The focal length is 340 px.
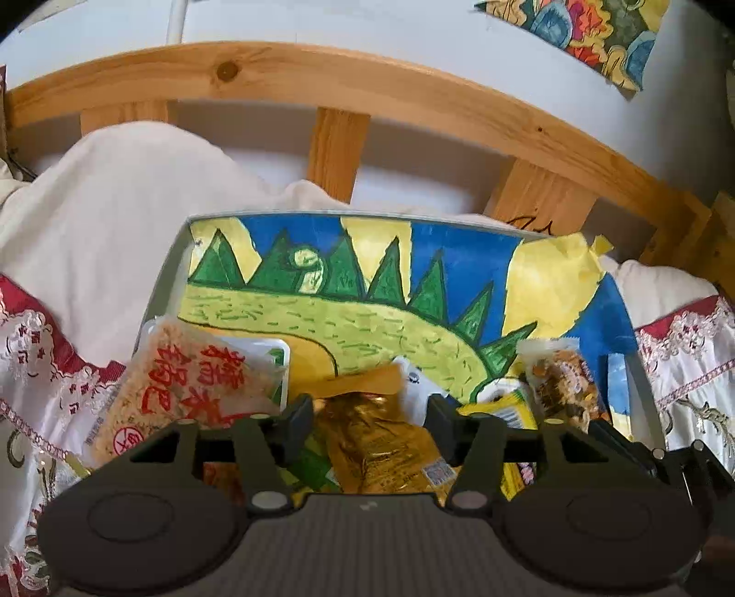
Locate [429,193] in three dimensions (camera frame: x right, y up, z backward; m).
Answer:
(0.061, 0.131, -0.331)

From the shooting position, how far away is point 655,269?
11.03 inches

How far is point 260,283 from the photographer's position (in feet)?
0.77

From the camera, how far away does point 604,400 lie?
0.21 meters

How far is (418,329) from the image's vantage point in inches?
9.25

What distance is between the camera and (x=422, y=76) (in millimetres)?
224

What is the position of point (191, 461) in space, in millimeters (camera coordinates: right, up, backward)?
(-43, -34, -69)

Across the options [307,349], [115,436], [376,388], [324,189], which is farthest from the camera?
[324,189]

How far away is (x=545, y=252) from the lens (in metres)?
0.27

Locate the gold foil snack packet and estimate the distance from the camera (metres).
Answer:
(381,450), 0.164 metres

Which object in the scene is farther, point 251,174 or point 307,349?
point 251,174

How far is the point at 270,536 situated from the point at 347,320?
185mm

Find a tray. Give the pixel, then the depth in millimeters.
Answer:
(177, 271), 214 millimeters

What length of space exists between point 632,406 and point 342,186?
31.3cm

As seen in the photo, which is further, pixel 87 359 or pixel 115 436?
pixel 87 359

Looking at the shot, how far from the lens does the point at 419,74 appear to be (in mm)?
223

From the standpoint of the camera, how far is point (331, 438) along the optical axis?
17.0 cm

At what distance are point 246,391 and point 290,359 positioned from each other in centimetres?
4.6

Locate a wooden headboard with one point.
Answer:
(414, 92)

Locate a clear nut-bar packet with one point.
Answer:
[561,381]

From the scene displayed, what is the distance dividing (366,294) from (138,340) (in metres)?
0.16
